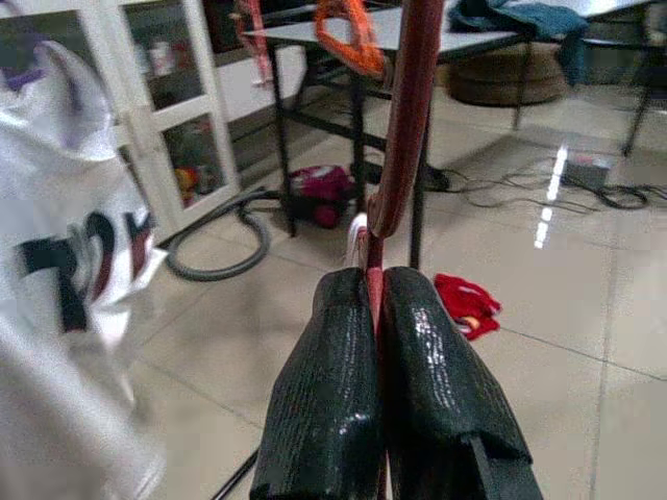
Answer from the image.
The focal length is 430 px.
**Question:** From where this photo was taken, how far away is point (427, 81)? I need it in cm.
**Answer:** 6.1

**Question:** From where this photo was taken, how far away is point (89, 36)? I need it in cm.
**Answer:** 105.4

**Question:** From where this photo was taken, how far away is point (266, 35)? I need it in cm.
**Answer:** 106.0

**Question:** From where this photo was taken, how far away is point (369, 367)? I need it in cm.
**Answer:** 6.4

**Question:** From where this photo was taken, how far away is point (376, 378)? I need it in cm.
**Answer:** 6.4

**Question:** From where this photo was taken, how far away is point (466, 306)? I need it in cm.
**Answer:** 108.7

